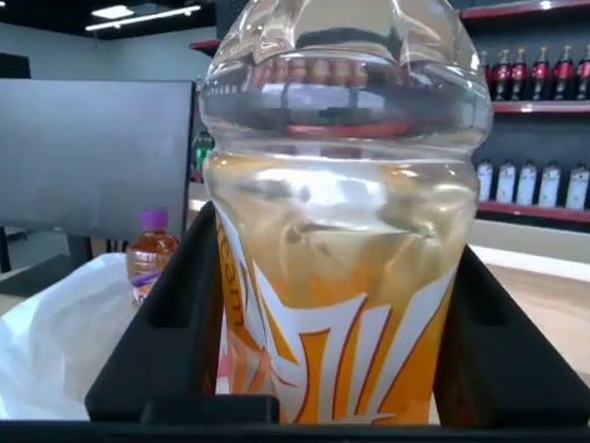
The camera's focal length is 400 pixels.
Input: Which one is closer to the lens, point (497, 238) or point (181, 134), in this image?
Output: point (497, 238)
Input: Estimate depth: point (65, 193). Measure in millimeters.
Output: 756
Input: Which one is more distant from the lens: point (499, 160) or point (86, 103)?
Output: point (499, 160)
